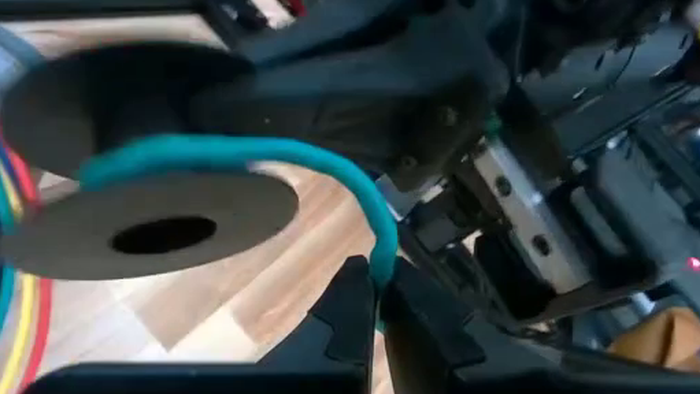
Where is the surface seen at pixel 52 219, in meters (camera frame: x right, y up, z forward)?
(-0.058, -0.004, 0.083)

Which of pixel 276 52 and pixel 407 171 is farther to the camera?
pixel 407 171

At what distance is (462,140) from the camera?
0.425 ft

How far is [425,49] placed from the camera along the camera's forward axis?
0.122 meters

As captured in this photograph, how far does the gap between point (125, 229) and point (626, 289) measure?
12.1cm

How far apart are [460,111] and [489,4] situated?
0.031m

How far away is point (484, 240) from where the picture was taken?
15.3cm

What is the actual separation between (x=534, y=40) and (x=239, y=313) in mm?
260

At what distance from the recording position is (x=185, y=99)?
4.28 inches

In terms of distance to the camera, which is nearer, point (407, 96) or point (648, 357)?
point (407, 96)

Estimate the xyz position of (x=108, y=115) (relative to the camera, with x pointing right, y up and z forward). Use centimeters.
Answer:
(-5.8, 2.0, 10.3)

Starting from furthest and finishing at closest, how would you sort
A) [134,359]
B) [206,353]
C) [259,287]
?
1. [259,287]
2. [206,353]
3. [134,359]

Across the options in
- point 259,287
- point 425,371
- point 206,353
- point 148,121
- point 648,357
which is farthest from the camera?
point 648,357

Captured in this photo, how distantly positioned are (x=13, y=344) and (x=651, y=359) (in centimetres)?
151.0

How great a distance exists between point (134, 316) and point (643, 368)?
45.5cm

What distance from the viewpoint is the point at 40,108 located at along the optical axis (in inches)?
3.69

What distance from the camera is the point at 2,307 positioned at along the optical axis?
0.181 metres

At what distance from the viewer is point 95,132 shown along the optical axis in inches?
4.17

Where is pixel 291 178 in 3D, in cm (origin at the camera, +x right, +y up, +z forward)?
(-5.9, 1.8, 43.8)

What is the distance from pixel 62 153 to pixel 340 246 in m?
0.330

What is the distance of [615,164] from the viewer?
11.6cm

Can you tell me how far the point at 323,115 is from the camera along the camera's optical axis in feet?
0.402

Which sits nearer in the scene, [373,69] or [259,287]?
[373,69]
